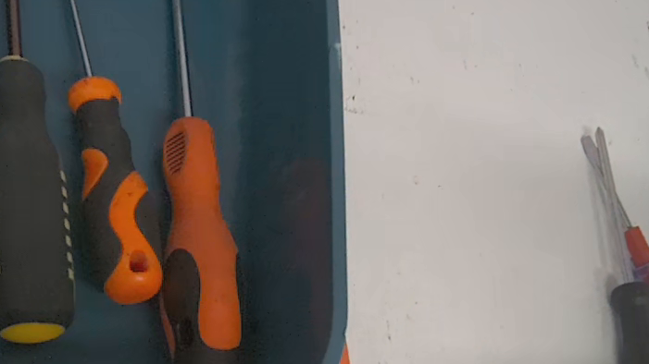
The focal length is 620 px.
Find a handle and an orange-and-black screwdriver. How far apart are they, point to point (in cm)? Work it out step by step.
Handle: pixel (25, 178), depth ~ 20.5 cm
Orange-and-black screwdriver: pixel (198, 301), depth ~ 21.6 cm
Gap across the image ~ 6.8 cm
Depth gap = 21.6 - 20.5 = 1.1 cm
Total distance = sqrt(gap across the image**2 + depth gap**2) = sqrt(6.8**2 + 1.1**2) = 6.9 cm
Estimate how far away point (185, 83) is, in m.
0.27
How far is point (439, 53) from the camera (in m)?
0.37
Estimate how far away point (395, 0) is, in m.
0.36
